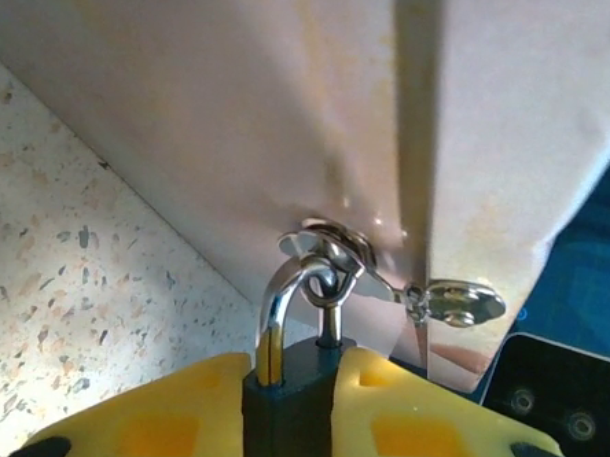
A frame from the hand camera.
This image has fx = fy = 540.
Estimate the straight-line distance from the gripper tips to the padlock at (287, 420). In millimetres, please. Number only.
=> 14
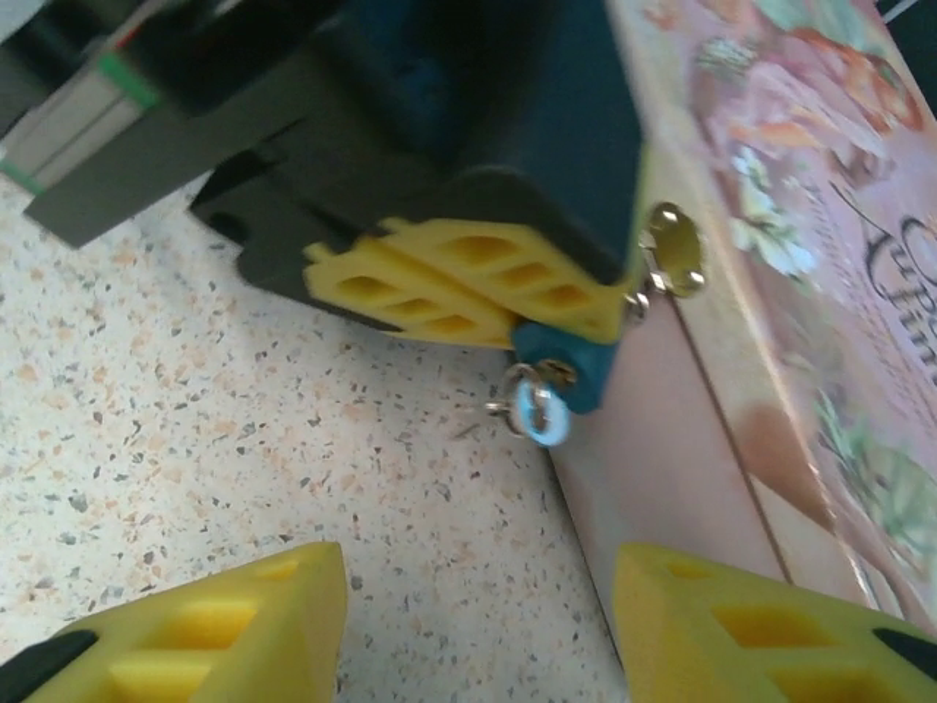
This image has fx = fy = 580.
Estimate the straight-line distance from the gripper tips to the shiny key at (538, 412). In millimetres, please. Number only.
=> 33
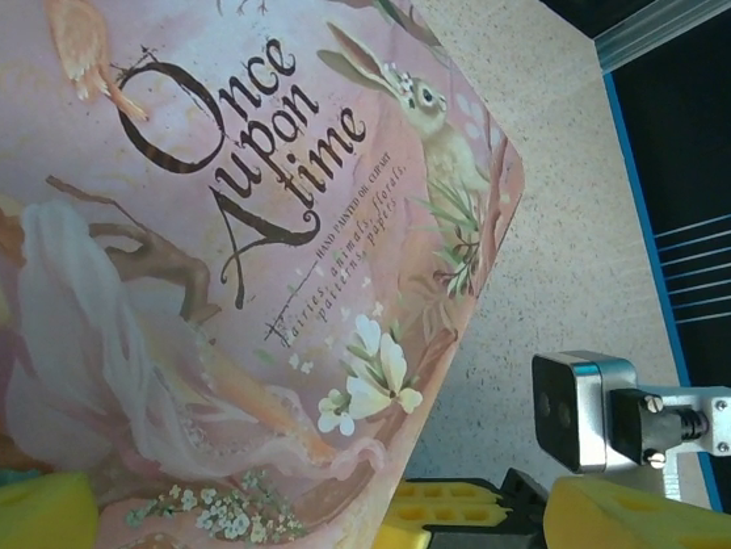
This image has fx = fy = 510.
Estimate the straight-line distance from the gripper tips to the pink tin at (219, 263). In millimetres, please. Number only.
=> 60
